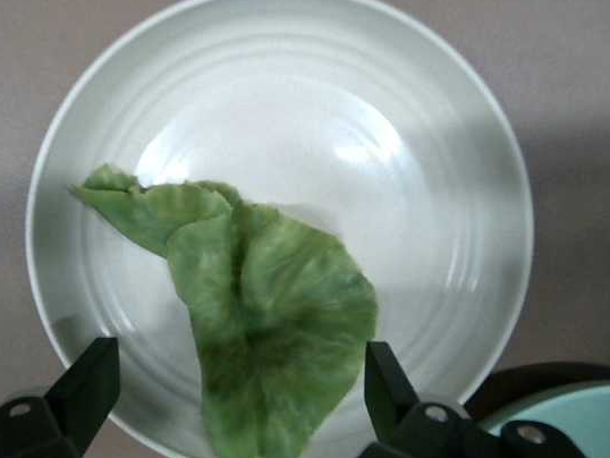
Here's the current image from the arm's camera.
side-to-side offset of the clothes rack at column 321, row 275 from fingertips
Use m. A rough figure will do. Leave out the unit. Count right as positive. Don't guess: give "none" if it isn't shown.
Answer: none
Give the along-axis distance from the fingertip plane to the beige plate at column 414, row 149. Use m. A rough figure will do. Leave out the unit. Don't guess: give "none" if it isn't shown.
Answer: 0.03
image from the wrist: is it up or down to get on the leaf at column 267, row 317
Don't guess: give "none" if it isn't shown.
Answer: up
